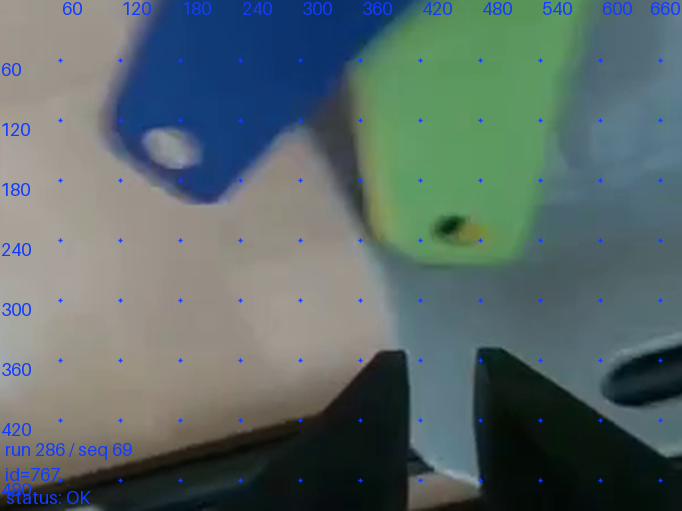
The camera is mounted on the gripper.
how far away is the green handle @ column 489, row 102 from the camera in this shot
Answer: around 12.9 centimeters
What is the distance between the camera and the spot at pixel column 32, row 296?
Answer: around 25.3 centimeters
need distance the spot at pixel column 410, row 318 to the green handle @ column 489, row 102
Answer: around 5.2 centimeters
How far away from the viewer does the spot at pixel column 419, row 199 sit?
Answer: around 14.6 centimeters
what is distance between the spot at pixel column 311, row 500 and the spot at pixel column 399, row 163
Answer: around 8.8 centimeters
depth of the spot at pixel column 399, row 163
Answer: around 14.0 centimeters
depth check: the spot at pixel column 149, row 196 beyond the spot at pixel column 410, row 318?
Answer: yes
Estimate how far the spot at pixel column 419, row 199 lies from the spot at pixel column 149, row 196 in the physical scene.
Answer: around 11.0 centimeters
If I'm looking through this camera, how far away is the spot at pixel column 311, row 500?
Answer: around 6.2 centimeters
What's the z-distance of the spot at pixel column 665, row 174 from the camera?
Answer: around 19.6 centimeters
